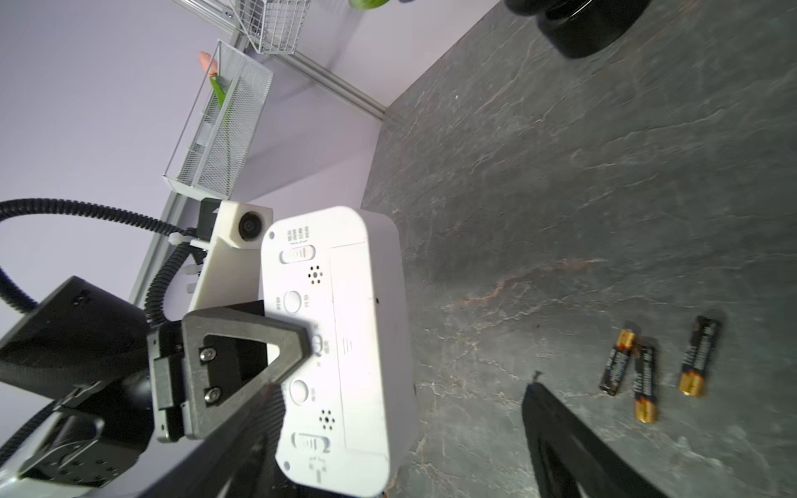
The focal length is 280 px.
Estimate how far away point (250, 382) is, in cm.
14.1
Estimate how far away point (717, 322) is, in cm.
16.3
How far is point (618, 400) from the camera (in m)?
0.192
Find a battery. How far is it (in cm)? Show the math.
Location: (707, 329)
Endpoints: (686, 394), (710, 318)
Apparent span = sqrt((710 - 686)**2 + (394 - 318)**2) = 80 px
True span ~ 4.4 cm
Distance = focal length * true span / apparent span = 280 * 4.4 / 80 = 15.4 cm
